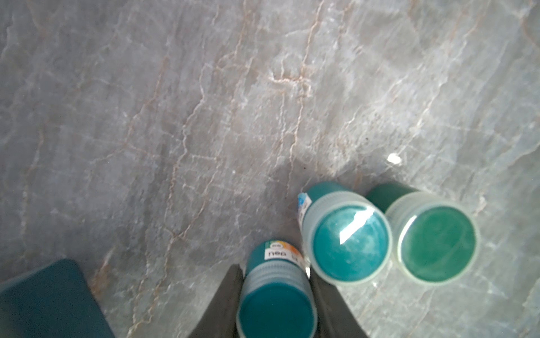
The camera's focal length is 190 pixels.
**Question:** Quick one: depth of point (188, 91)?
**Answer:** 97 millimeters.

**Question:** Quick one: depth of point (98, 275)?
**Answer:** 109 millimeters.

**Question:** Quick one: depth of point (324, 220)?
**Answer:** 73 millimeters.

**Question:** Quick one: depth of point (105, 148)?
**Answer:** 100 millimeters.

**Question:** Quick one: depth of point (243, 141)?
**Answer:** 100 millimeters.

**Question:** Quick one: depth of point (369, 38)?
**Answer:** 93 millimeters.

